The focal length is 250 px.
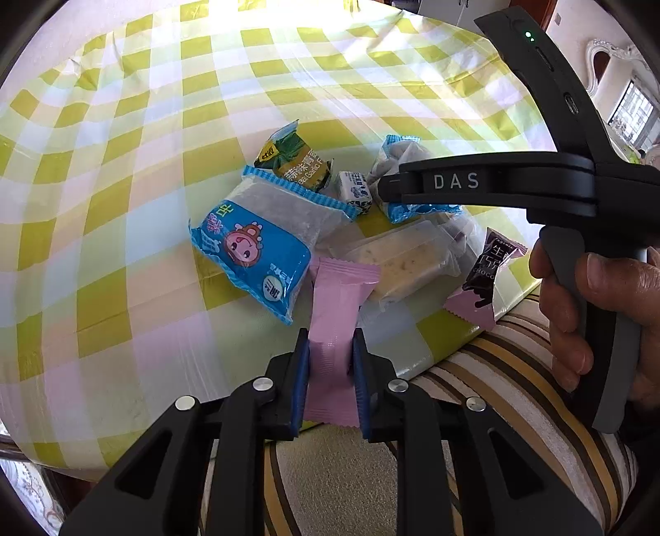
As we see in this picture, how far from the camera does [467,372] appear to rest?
0.128 meters

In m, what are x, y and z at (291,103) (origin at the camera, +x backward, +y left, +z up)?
(-0.257, 0.049, 0.208)

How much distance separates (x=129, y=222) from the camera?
0.510ft

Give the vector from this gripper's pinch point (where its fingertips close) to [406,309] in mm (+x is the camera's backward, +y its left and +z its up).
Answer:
(-24, -48, 13)

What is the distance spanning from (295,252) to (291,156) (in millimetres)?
83

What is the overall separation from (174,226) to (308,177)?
10.4 centimetres

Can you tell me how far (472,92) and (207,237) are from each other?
499mm

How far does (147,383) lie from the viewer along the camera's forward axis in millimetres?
110

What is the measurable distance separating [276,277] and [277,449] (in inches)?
3.50

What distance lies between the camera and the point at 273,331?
0.137 meters

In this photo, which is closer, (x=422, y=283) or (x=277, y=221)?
(x=277, y=221)

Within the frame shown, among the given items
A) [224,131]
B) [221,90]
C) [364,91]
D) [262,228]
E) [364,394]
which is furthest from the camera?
[364,91]

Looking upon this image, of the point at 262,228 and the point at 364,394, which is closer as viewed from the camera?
the point at 364,394

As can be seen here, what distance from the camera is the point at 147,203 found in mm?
165

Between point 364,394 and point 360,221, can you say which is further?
point 360,221

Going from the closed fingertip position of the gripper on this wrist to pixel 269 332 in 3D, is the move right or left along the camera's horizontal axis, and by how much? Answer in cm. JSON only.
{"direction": "left", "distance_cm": 3.4}

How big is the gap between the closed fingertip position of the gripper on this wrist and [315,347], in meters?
0.025

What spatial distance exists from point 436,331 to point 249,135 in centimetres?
23.7

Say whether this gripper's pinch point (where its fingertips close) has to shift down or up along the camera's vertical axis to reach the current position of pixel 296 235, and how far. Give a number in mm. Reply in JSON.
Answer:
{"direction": "up", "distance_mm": 55}

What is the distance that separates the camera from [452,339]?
14.9 cm

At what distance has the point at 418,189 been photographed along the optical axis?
0.416 ft

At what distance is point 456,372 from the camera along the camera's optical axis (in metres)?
0.131

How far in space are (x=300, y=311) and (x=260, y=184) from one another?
79 mm

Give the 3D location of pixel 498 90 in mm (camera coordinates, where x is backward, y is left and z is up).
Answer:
(-296, -307, 337)

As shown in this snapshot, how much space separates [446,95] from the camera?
33.2cm

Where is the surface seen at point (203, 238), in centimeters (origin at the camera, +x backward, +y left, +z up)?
(-11.8, 6.5, 1.9)

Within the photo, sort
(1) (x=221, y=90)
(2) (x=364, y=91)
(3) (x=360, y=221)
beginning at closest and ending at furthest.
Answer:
(3) (x=360, y=221), (1) (x=221, y=90), (2) (x=364, y=91)
